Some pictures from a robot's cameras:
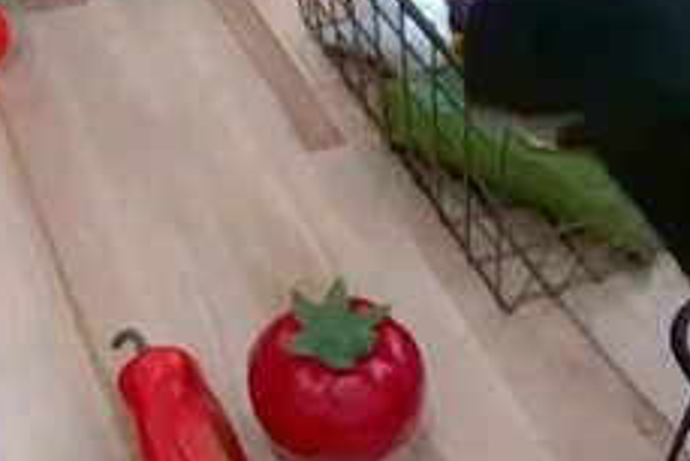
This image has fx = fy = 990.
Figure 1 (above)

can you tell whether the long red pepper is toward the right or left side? Left.
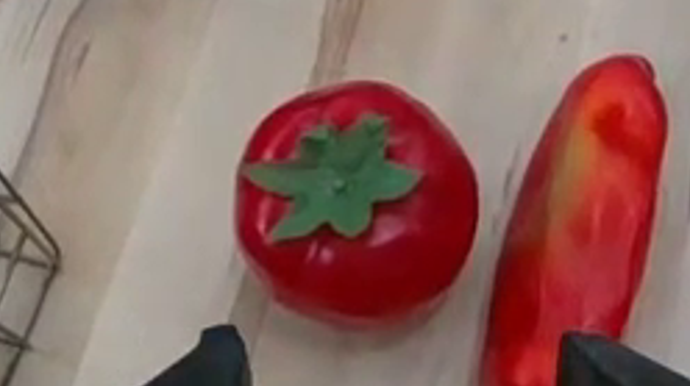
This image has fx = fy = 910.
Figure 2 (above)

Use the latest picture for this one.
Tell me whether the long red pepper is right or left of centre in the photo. Right.
